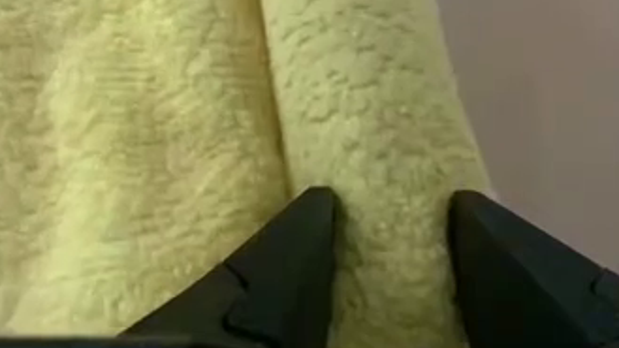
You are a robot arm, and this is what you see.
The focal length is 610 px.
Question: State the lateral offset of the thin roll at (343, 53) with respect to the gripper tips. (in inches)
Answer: 0.4 in to the left.

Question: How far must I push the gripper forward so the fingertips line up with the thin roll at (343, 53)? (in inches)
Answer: 0.3 in.

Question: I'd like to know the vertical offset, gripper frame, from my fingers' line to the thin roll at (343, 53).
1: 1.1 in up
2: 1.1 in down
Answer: 1

